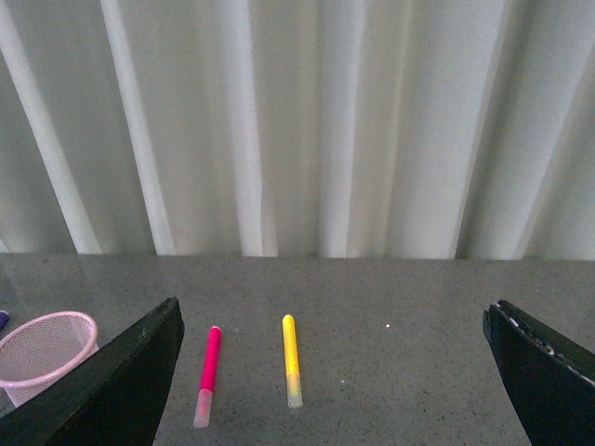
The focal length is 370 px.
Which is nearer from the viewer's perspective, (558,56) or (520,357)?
(520,357)

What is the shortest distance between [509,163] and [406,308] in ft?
0.921

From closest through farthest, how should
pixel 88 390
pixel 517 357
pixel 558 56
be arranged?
pixel 88 390 < pixel 517 357 < pixel 558 56

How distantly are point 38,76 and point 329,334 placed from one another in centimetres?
52.6

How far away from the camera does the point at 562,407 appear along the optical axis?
74 mm

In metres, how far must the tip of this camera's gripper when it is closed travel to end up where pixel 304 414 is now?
0.335

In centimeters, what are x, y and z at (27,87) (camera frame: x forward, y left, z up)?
(49.9, 36.8, 19.1)

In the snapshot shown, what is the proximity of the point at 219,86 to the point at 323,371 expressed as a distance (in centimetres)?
41.7

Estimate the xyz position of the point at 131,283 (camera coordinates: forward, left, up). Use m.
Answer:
(0.590, 0.266, -0.090)

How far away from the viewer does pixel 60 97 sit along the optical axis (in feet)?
1.728

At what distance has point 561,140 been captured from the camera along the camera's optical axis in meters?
0.526

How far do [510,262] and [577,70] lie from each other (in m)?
0.307

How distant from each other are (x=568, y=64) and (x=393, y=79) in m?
0.222

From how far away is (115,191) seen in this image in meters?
0.643

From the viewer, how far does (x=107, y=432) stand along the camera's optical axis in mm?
69

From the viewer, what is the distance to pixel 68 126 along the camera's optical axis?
54.8 cm

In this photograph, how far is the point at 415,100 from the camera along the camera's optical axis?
0.535 m

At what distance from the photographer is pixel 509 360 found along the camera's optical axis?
0.292ft

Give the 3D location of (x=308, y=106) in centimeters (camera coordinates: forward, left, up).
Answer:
(55.2, -1.5, 18.1)

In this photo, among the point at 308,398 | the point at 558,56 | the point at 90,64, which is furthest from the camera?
the point at 90,64

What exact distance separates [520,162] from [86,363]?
0.635 m

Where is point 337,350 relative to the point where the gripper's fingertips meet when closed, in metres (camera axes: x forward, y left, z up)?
(0.361, -0.042, -0.131)

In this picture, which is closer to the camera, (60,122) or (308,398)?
(308,398)

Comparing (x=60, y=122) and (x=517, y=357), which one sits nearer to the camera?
(x=517, y=357)

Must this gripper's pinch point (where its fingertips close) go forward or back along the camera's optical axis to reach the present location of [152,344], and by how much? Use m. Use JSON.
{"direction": "back", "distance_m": 0.018}

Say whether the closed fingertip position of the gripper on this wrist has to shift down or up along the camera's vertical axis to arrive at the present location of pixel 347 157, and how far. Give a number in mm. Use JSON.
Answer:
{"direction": "up", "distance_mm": 128}

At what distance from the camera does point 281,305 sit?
0.540 m
